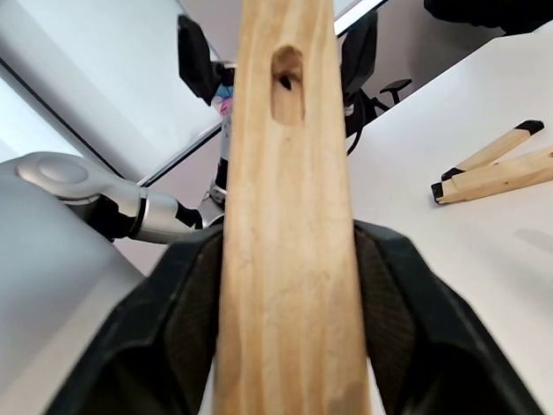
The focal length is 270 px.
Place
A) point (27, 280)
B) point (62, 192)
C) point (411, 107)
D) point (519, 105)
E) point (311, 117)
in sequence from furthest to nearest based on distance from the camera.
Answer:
point (411, 107) → point (519, 105) → point (62, 192) → point (27, 280) → point (311, 117)

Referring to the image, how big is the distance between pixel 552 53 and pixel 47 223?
0.770 m

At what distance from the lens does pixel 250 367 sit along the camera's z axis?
0.067 meters

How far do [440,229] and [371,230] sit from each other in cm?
29.4

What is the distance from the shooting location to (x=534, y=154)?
0.291 metres

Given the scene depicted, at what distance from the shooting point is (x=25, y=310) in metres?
0.185

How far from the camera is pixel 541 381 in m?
0.163

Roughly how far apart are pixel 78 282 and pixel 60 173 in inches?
5.35

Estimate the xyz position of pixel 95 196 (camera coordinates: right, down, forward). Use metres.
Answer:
(-0.204, -0.012, 0.304)

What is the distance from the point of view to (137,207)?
340mm

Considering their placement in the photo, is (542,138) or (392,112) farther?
(392,112)

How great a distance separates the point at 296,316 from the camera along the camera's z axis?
0.071 metres

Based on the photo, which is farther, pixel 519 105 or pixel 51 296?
pixel 519 105

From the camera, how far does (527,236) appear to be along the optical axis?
0.245m

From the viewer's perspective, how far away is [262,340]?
0.069m

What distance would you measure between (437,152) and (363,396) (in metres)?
0.469

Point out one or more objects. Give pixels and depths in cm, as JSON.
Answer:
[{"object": "mortise", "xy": [286, 81], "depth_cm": 10.2}]

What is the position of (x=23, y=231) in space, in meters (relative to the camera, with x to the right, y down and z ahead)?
(-0.203, 0.020, 0.215)
